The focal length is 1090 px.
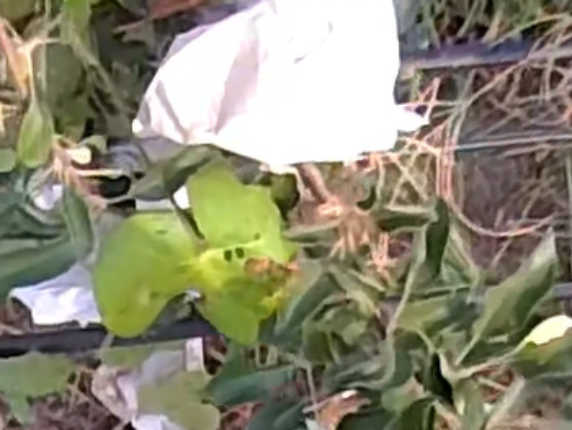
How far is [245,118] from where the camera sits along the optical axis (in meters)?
0.504

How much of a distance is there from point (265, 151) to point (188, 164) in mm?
38

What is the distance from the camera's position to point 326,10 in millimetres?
474

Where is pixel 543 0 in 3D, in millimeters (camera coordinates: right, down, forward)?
(285, -235, 1257)

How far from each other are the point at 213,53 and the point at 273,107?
0.038 m

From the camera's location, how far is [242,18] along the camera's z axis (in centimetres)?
49.6

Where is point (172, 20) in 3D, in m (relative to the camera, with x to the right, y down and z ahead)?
(-0.059, -0.099, 0.574)

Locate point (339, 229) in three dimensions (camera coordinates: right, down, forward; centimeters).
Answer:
(2.8, 0.8, 58.6)

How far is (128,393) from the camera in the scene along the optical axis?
105.0cm

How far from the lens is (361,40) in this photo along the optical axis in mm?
495

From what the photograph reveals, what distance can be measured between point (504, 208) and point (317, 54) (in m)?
0.688

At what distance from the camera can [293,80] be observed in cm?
48.9

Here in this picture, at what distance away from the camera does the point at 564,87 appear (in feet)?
3.764

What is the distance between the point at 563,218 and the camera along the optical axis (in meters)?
1.138

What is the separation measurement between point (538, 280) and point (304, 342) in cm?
12.4

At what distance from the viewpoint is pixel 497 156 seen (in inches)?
46.02
